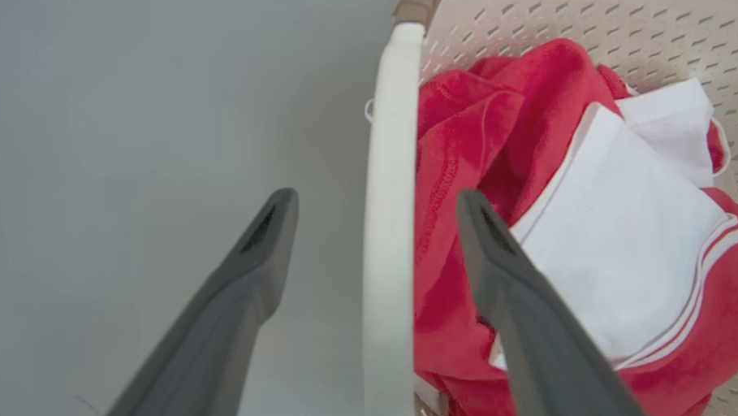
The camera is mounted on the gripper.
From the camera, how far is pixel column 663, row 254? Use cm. 17.1 cm
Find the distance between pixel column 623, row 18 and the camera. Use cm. 16.7 cm
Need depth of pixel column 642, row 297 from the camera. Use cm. 16.9 cm
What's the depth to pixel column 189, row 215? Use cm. 23.1 cm
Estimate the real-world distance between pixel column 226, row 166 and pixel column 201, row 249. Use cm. 5.1 cm
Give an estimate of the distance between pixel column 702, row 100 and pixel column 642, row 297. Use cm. 10.4 cm
